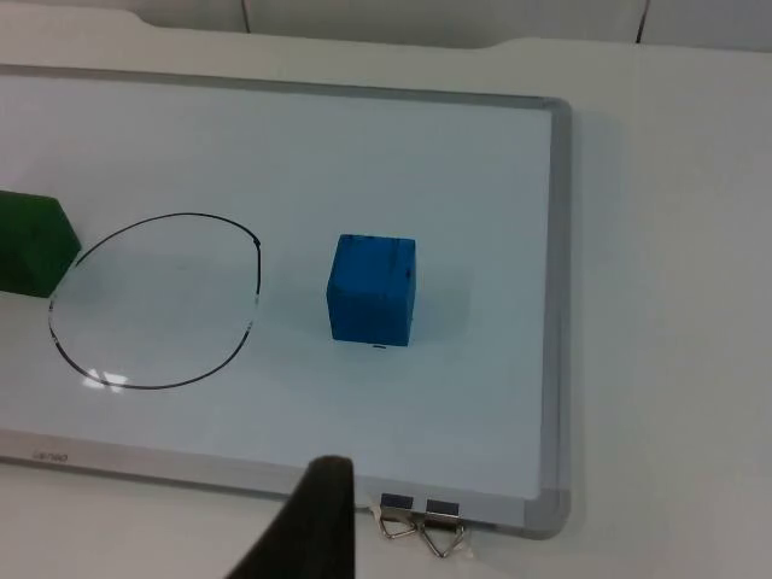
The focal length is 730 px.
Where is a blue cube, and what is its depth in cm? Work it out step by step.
Location: (372, 291)
Opposite edges: (367, 343), (375, 236)
Size in pixels = sqrt((375 - 367)^2 + (343 - 236)^2) = 107 px
Physical size ≈ 6.8 cm
Distance from the camera = focal length * physical size / size in pixels = 730 * 6.8 / 107 = 46.4 cm
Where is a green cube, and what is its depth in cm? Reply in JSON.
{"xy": [33, 245], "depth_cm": 48.9}
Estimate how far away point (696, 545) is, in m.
0.386
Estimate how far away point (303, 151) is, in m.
0.605
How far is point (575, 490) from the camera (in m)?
0.407
